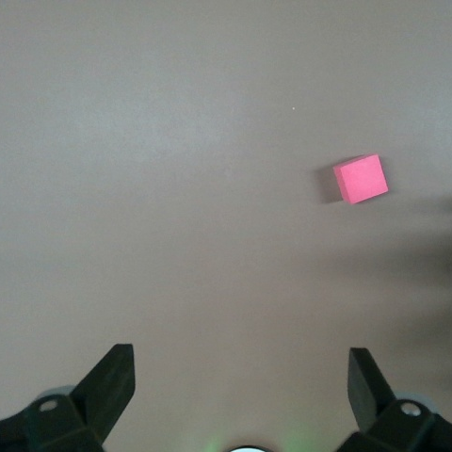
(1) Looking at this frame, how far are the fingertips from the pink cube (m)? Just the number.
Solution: 0.442
